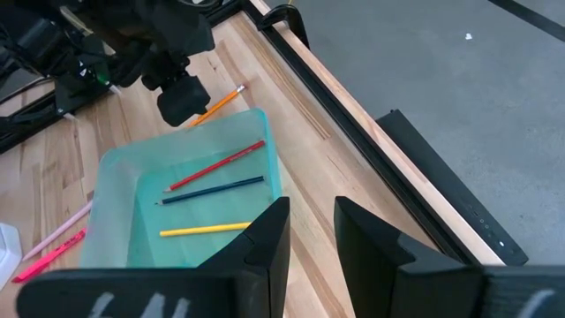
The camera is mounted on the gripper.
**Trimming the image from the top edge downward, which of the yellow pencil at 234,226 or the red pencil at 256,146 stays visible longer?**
The yellow pencil

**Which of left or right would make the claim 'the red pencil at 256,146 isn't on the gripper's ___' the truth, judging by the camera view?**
Right

